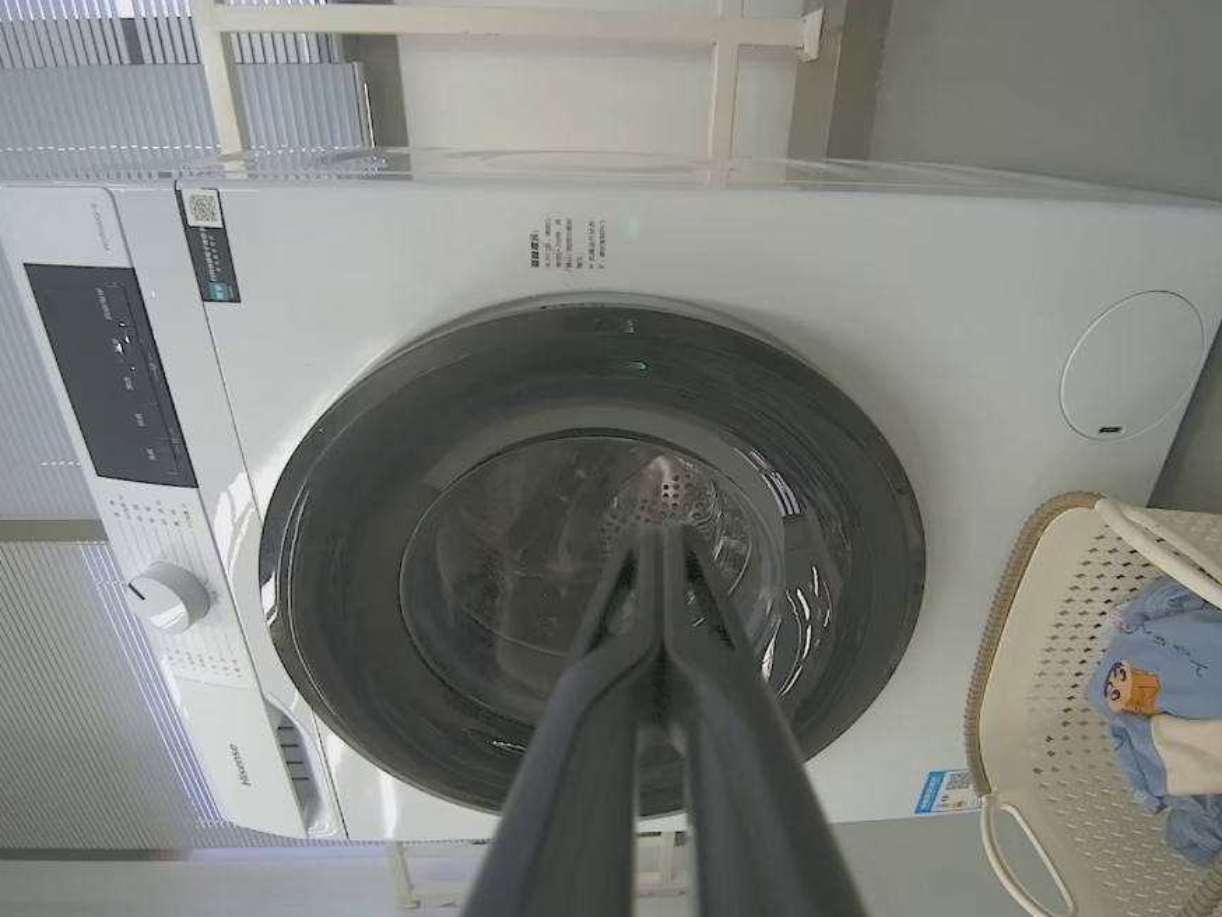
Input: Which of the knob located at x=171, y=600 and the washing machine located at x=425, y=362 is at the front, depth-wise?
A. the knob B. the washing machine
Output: B. the washing machine
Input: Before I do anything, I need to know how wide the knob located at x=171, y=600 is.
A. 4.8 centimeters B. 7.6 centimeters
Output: A. 4.8 centimeters
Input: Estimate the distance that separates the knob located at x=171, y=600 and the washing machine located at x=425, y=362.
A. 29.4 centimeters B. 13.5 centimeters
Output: A. 29.4 centimeters
